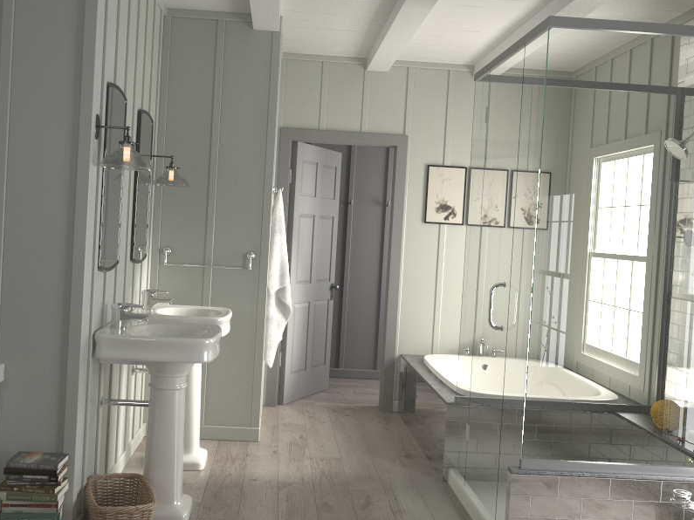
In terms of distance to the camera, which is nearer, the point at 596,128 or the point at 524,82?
the point at 596,128

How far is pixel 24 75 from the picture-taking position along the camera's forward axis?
3152mm

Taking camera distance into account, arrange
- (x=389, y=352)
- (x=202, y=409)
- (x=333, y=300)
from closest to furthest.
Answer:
1. (x=202, y=409)
2. (x=389, y=352)
3. (x=333, y=300)

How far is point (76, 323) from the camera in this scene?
10.5 feet

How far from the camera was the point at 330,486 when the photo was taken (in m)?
4.29

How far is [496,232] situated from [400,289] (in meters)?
2.33

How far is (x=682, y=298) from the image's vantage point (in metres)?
3.35

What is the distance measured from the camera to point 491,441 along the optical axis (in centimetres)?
375

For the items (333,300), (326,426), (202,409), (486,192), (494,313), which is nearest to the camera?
(494,313)

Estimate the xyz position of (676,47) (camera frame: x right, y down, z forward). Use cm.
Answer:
(139, -89, 330)

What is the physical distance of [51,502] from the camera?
305 cm

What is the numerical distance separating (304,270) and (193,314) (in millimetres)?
1760

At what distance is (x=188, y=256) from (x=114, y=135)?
151cm

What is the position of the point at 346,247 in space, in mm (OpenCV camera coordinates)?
(-10, -122, 7401)

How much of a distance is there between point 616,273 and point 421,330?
2960 mm

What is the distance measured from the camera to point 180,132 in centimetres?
495

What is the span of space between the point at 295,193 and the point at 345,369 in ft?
6.94

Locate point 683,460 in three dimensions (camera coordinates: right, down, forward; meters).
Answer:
(1.43, 0.85, 3.38)

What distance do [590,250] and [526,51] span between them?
959 millimetres

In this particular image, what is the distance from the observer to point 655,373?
3349 millimetres

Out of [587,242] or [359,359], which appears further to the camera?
[359,359]

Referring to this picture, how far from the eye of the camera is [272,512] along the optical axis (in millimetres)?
3838

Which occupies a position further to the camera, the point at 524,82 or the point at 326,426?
the point at 326,426
